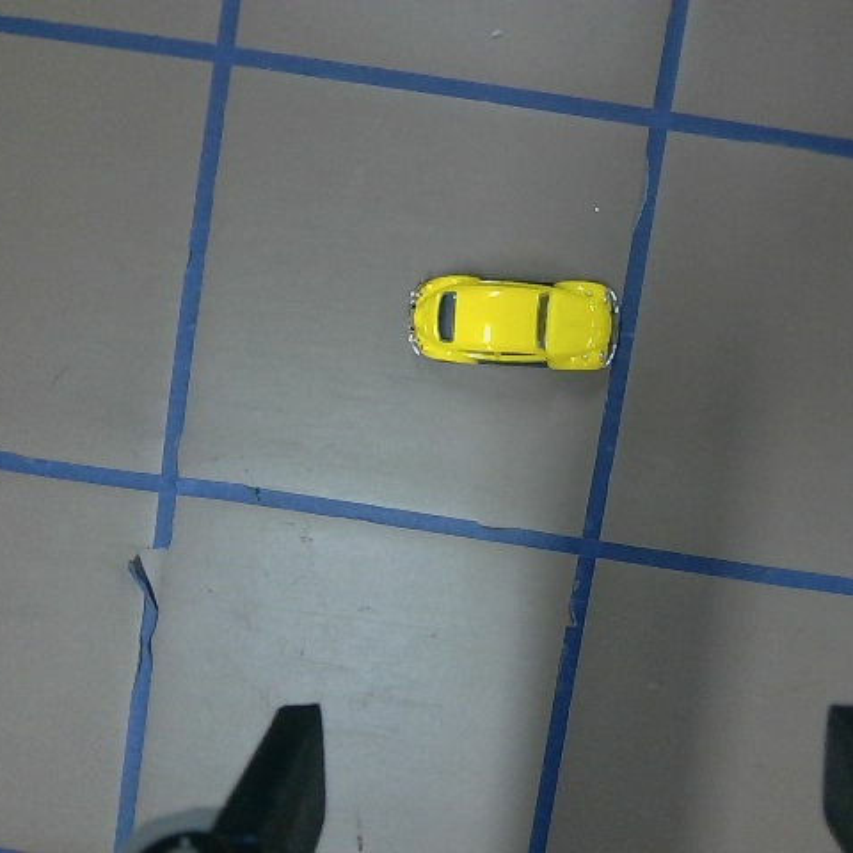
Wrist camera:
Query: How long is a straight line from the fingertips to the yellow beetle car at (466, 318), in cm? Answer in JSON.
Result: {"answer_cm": 29.1}
